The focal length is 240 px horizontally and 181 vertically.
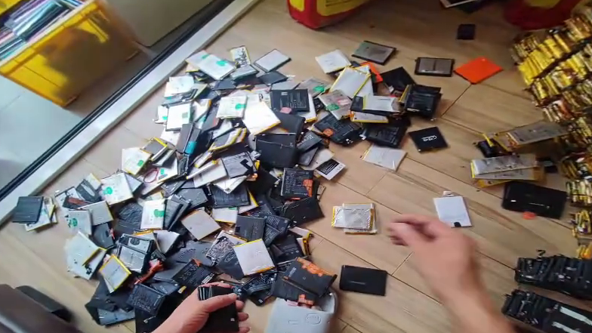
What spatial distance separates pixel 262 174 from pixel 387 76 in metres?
0.453

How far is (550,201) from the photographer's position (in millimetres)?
507

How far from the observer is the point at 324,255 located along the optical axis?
455 mm

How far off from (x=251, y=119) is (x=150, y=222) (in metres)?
0.375

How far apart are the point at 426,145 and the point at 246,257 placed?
0.503 meters

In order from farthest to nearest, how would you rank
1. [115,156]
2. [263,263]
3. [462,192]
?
[115,156] > [462,192] > [263,263]

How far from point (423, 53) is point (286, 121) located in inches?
16.66

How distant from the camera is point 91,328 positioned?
1.331 ft

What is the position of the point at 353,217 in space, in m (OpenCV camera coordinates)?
(0.120, 0.142, 0.489)

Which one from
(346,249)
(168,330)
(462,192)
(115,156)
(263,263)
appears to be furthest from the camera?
(115,156)

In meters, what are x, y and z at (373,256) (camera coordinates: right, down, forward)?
(0.160, 0.245, 0.458)

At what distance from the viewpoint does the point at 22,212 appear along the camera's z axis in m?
0.529

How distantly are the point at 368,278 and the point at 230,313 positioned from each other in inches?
11.01

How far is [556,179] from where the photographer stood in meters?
0.541

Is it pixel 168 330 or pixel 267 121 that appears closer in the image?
pixel 168 330

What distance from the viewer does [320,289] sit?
389 millimetres

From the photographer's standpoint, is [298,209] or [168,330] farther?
[298,209]

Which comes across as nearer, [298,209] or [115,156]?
[298,209]

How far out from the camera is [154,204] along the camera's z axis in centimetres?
50.9

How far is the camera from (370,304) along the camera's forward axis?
415 millimetres

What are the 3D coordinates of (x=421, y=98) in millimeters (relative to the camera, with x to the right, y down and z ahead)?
(275, -189, 595)

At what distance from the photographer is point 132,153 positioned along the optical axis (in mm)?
588

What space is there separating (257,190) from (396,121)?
0.374 meters
